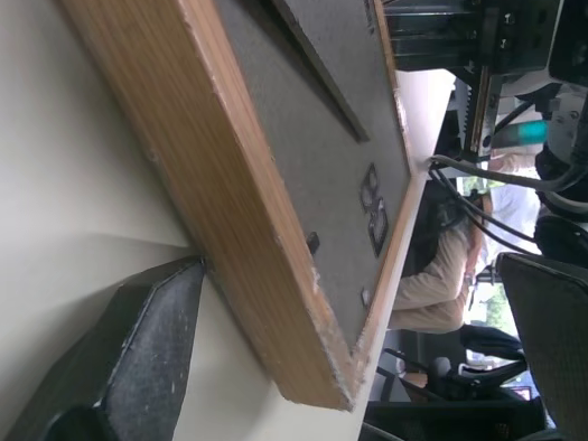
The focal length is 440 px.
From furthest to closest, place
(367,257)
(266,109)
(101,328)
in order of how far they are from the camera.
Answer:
(367,257) → (266,109) → (101,328)

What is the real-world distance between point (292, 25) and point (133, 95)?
0.156ft

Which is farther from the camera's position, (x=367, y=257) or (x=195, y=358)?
(x=367, y=257)

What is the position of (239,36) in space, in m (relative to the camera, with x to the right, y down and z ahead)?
(-0.011, -0.036, 0.088)

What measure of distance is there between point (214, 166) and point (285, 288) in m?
0.03

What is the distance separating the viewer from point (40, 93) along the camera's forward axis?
0.07 meters

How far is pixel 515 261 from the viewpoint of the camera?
0.307 feet

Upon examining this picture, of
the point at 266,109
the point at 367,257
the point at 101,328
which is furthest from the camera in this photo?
the point at 367,257

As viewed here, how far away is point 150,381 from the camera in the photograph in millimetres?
67

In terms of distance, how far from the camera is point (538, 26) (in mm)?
191

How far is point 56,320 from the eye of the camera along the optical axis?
2.96 inches

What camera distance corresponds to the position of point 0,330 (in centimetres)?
6.8

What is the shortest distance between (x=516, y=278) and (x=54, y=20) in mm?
100

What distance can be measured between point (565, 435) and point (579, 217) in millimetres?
330

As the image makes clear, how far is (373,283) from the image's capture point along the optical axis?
15.2 centimetres

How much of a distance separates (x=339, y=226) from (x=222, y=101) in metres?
0.06

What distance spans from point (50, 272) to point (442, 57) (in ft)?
0.62

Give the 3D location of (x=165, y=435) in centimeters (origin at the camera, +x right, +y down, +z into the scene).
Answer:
(-2.1, 3.6, 7.2)

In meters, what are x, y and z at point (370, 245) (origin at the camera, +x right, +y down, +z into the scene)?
(0.027, 0.009, 0.154)

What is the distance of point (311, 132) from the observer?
0.12m

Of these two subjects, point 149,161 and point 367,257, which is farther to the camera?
point 367,257

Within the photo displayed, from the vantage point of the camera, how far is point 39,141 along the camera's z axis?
7.3 cm

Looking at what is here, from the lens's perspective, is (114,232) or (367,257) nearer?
(114,232)
